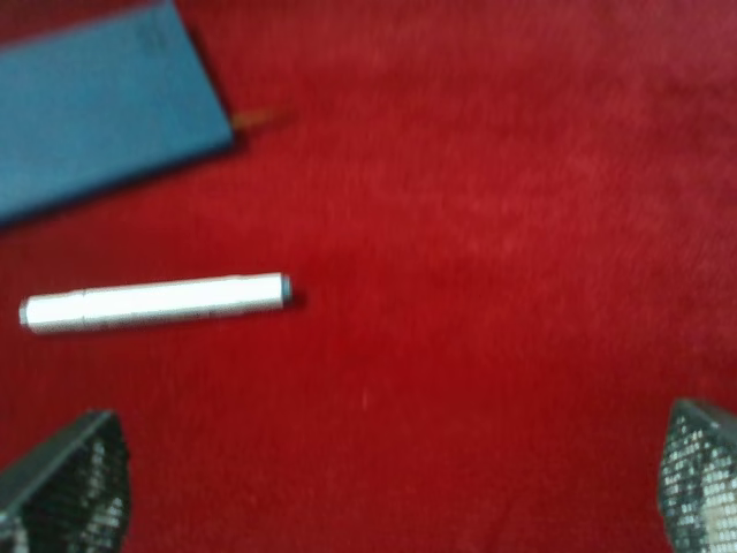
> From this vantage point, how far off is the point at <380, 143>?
47.5 cm
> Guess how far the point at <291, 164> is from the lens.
46.9 cm
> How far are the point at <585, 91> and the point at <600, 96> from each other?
1.1 cm
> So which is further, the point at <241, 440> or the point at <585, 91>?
The point at <585, 91>
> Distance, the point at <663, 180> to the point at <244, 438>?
30.3 cm
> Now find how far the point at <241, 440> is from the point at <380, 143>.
22.3 cm
